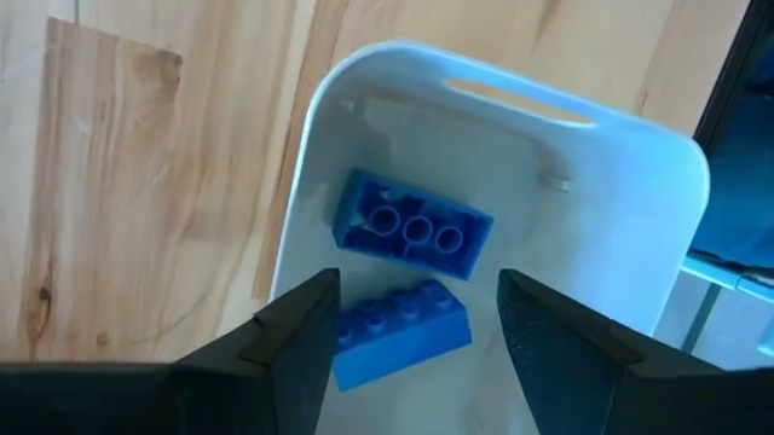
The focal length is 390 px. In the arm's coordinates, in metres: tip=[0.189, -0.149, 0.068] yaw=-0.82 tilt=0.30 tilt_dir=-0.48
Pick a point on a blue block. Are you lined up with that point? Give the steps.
Blue block: pixel (399, 224)
Going straight down, the gripper lands at: (374, 232)
Offset right in the picture: about 0.011 m
Offset up in the picture: about 0.003 m
Picture right, in the arm's axes = (cos(yaw), sin(yaw)) = (cos(-0.82), sin(-0.82)) = (0.682, -0.731)
Picture up, in the arm's axes = (-sin(yaw), cos(yaw)) = (0.731, 0.682)
Move = offset right * picture right + offset up * picture up = 0.011 * (0.682, -0.731) + 0.003 * (0.731, 0.682) = (0.010, -0.006) m
Target = tip + move = (0.189, -0.149) + (0.010, -0.006) = (0.199, -0.155) m
Distance to move = sqrt(0.010^2 + (-0.006)^2) = 0.012 m
Lined up (within 0.02 m)? 0.012 < 0.02, so yes
